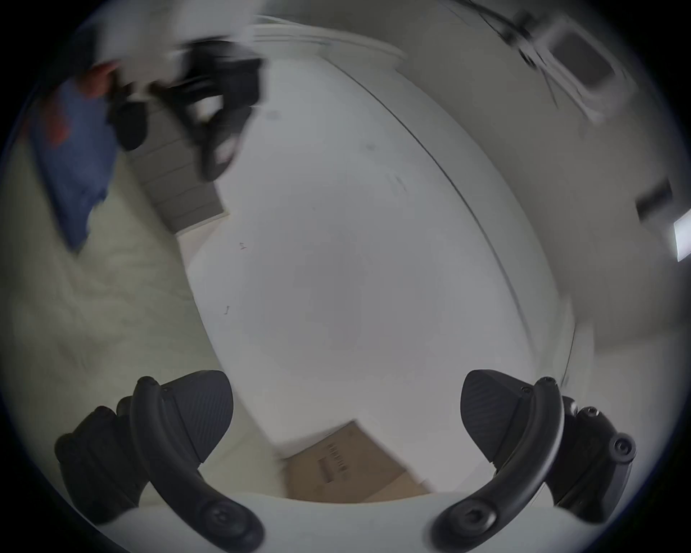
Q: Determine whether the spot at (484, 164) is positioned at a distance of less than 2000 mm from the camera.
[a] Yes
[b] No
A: b
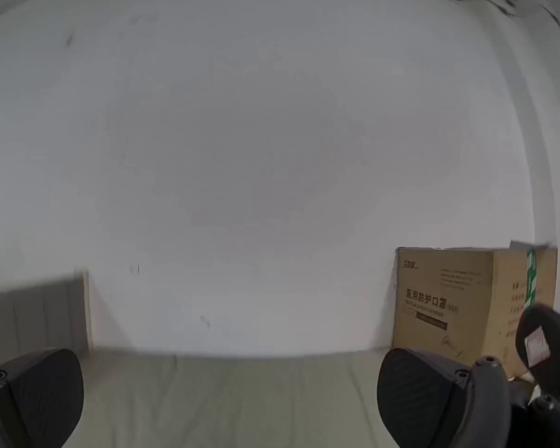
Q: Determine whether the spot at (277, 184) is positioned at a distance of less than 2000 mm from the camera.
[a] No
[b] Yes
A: b
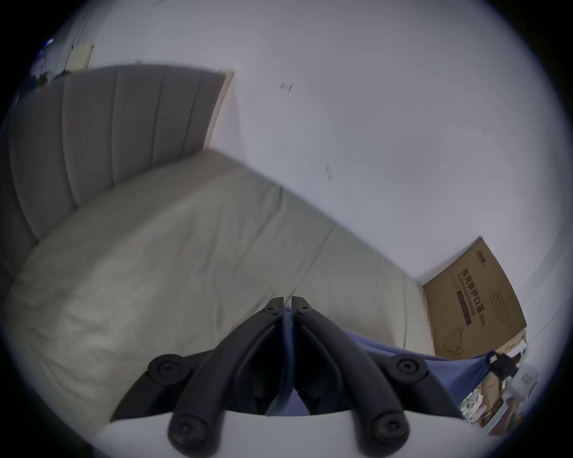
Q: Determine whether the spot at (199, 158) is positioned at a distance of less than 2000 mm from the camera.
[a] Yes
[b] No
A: a
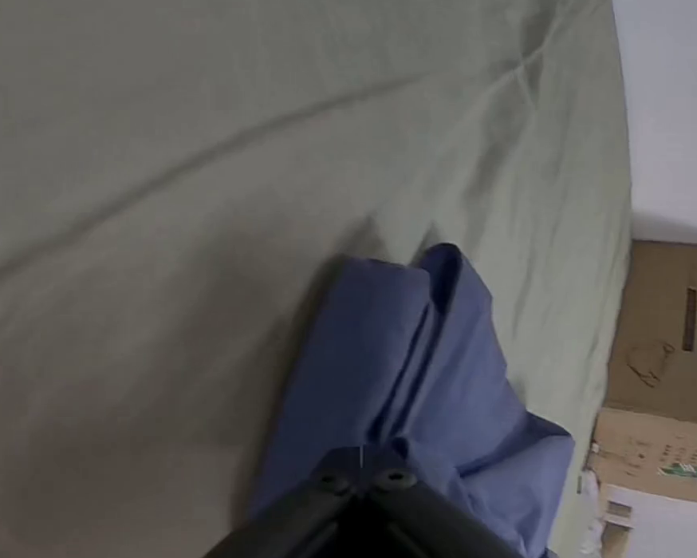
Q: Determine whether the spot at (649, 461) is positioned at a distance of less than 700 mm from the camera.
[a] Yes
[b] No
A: b
